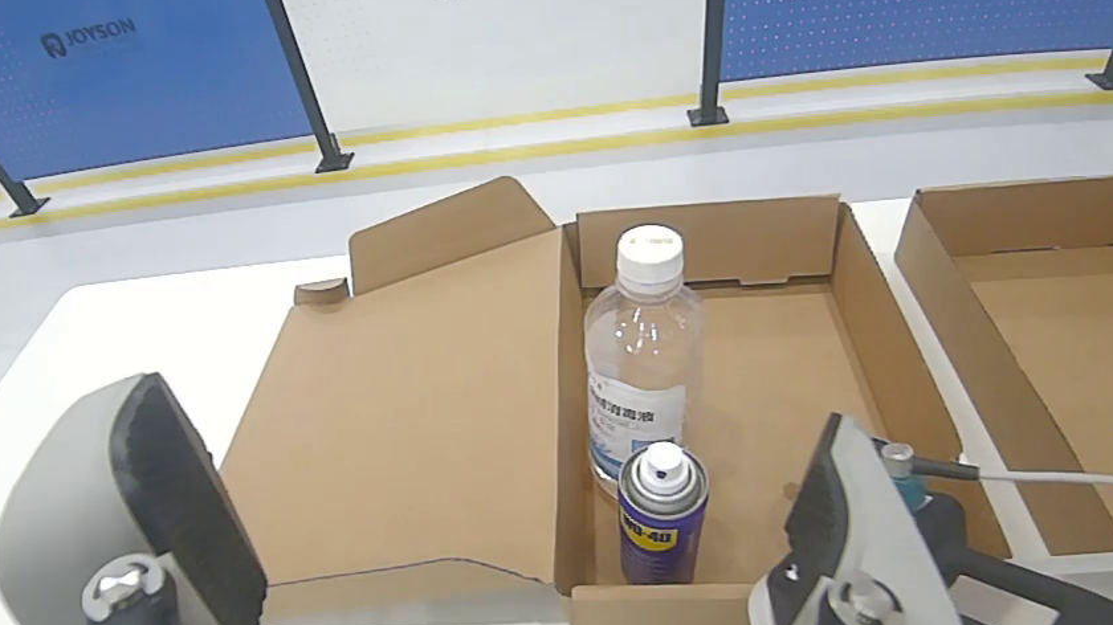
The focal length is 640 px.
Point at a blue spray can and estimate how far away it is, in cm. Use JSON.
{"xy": [665, 509], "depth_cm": 29.8}
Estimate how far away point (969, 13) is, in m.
2.07
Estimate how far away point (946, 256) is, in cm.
42.2
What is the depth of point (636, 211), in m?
0.50
